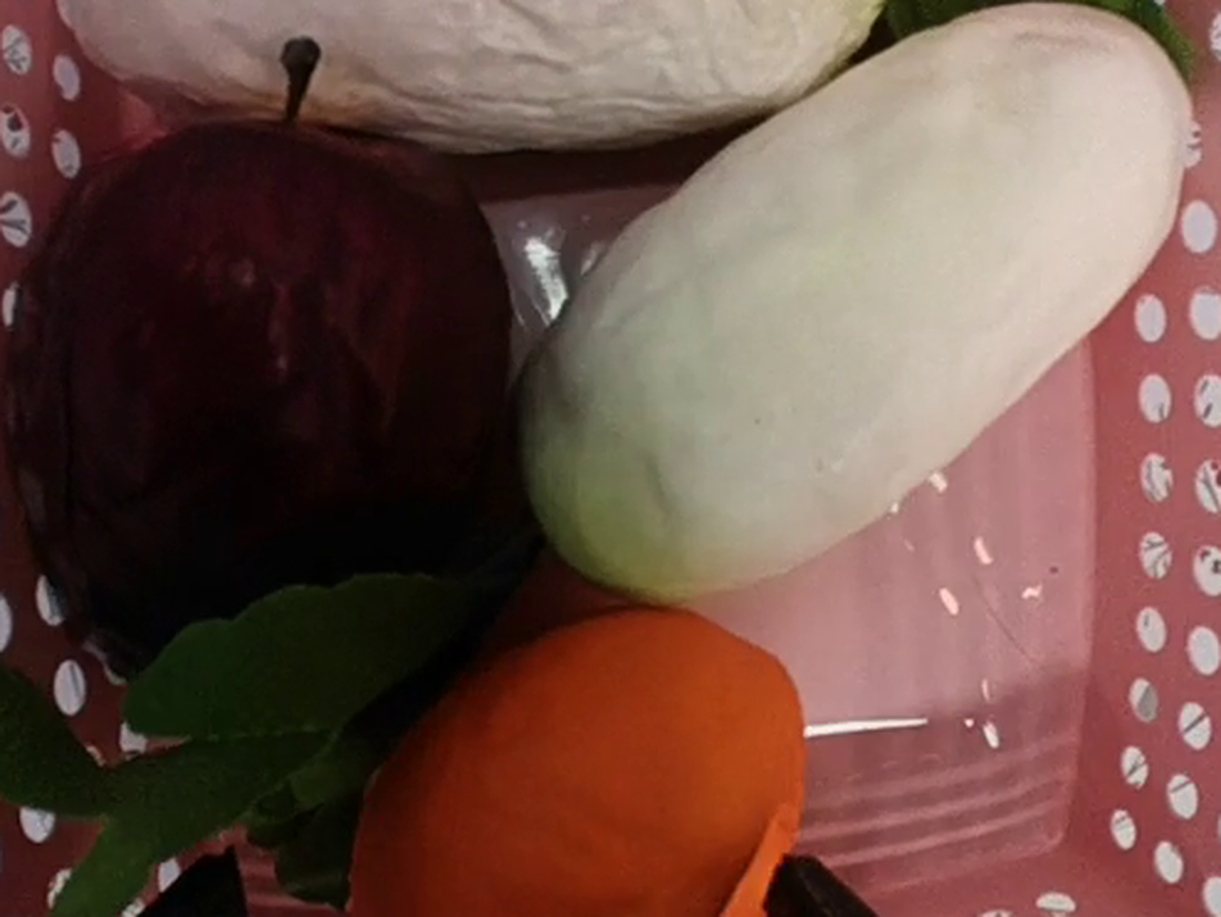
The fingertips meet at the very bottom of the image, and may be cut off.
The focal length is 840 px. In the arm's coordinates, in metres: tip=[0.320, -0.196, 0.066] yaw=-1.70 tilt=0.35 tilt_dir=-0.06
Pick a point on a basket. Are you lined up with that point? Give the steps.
Basket: at (1041, 658)
Spot straight below the gripper: (507, 902)
Offset right in the picture ≈ 0.112 m
Offset up in the picture ≈ 0.007 m
Picture right, in the arm's axes = (cos(yaw), sin(yaw)) = (cos(-1.70), sin(-1.70)) = (-0.129, -0.992)
Picture up, in the arm's axes = (-sin(yaw), cos(yaw)) = (0.992, -0.129)
Move = offset right × picture right + offset up × picture up = 0.112 × (-0.129, -0.992) + 0.007 × (0.992, -0.129) = (-0.008, -0.112) m
Target = tip + move = (0.320, -0.196) + (-0.008, -0.112) = (0.312, -0.308) m
Length of the move = √((-0.008)² + (-0.112)²) = 0.112 m
Lined up (within 0.02 m)? 0.112 ≥ 0.02, so no
